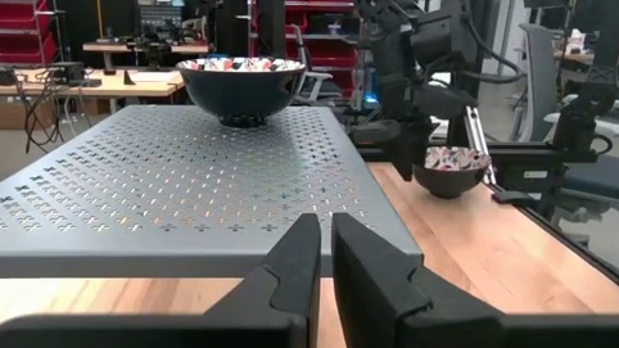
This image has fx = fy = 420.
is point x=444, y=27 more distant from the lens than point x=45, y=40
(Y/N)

N

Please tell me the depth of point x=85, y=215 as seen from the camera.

around 8.2 in

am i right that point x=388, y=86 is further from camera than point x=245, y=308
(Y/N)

Y

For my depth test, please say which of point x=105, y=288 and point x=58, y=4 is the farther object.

point x=58, y=4

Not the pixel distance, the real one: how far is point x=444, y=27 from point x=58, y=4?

around 197.8 in

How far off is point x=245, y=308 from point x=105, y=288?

around 15.5 in

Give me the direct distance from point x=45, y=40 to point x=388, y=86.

around 189.2 in

